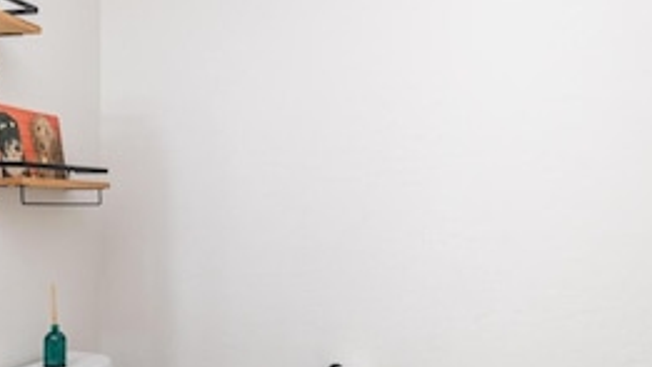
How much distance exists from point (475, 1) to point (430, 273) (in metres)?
0.78

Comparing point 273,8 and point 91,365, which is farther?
point 273,8

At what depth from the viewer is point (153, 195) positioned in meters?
2.19

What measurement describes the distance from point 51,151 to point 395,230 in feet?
3.39

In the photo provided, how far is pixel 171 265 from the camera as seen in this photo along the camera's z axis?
2.17m

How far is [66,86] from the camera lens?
204 cm

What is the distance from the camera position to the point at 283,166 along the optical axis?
82.5 inches

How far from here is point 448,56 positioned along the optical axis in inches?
78.9

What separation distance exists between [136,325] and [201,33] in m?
1.01

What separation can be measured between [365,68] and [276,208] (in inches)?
19.8

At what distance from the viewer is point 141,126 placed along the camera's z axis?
2.21 meters

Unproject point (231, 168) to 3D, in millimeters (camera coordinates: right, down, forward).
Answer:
(-320, -47, 2132)

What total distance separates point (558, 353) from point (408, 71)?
0.87m

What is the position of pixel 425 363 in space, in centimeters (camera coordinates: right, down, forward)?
(26, 52, 198)

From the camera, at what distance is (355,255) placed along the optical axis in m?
2.04

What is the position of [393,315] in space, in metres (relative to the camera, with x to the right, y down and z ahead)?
(0.18, 0.39, 2.00)

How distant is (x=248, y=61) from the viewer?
213 centimetres

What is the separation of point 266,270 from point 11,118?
2.94 feet

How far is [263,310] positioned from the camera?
209 cm
